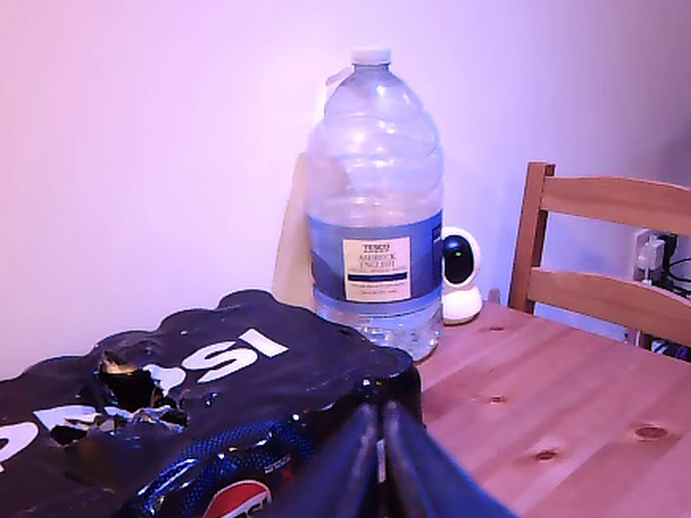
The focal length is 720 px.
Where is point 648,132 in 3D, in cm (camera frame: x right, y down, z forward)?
(57.4, -23.9, 136.0)

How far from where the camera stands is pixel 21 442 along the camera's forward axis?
0.502 meters

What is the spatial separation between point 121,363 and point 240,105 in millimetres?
288

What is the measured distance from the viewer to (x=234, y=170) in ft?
2.469

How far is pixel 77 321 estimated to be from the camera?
672mm

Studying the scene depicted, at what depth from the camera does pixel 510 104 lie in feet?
3.441

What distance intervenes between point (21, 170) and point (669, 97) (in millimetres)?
1194

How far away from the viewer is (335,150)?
0.754 meters

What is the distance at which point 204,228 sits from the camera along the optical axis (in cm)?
74.2

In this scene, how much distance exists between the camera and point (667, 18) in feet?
4.236

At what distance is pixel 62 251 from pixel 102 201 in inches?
2.27

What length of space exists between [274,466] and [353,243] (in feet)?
1.019

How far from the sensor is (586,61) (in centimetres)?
115.4

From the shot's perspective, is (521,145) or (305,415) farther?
(521,145)

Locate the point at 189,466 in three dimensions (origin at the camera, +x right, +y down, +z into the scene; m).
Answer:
(-0.101, 0.135, 0.466)

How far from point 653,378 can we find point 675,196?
0.249 meters

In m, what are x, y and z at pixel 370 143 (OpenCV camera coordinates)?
(0.026, -0.118, 0.740)

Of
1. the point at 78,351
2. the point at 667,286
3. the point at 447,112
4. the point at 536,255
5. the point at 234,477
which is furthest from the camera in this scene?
the point at 667,286

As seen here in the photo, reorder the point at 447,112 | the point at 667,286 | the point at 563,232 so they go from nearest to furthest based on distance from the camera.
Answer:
the point at 447,112 < the point at 563,232 < the point at 667,286

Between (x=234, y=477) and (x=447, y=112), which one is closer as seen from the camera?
(x=234, y=477)

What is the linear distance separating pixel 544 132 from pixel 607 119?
0.641 feet

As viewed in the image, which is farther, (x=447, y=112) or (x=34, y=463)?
(x=447, y=112)

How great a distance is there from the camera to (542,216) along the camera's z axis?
40.33 inches
